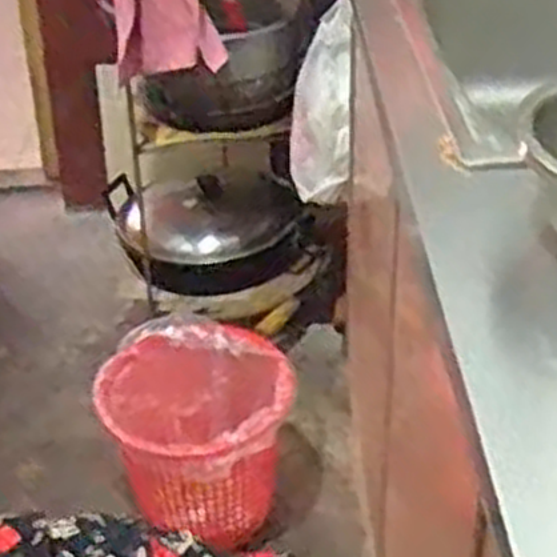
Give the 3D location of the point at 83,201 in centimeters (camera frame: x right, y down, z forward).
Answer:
(-42.0, -16.7, 228.9)

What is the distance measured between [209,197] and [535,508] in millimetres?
1232

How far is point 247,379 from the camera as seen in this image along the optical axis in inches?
58.93

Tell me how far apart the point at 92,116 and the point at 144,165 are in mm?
397

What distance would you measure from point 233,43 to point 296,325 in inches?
19.46

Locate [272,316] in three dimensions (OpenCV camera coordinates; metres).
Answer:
(-0.009, 0.062, 1.754)

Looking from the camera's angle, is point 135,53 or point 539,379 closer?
point 539,379

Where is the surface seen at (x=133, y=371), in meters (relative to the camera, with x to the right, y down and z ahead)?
(-0.198, 0.126, 1.477)

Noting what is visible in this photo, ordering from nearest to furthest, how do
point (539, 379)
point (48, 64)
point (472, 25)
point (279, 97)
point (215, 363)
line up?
point (539, 379), point (472, 25), point (215, 363), point (279, 97), point (48, 64)

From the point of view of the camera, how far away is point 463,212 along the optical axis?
853 millimetres

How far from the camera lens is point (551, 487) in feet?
2.33

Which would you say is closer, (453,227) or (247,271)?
(453,227)

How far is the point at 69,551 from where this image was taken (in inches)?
11.27

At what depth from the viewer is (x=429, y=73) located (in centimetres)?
92.6

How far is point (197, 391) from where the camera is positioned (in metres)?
1.50

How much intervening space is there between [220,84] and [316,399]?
1.712ft

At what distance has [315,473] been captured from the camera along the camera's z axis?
1557 mm

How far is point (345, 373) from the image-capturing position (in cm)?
169.1

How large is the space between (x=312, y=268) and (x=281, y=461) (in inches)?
13.07

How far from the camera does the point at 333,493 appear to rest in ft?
5.03

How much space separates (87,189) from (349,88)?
0.99m

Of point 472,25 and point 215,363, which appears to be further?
point 215,363

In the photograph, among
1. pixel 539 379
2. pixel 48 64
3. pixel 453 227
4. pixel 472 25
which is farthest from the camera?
pixel 48 64
